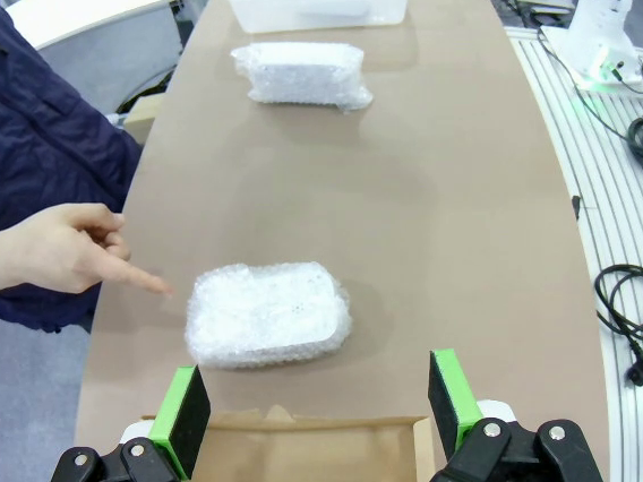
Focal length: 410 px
Operator: Is the spot at (541, 57) less than 70 inches out from the lens?
Robot: yes
Operator: Can you tell how far the spot at (556, 286) is from the camera?
Robot: 16.2 inches
Operator: Quick one: the spot at (237, 126) nearer the lens than the spot at (533, 326)?
Robot: no
Operator: Distance of the spot at (258, 476) from the lens?
Robot: 13.8 inches
Operator: Could you tell me how far apart the spot at (258, 476) and the spot at (237, 126) really are?
Robot: 18.0 inches
Operator: Need depth of the spot at (71, 405) from the camera.
Robot: 53.3 inches
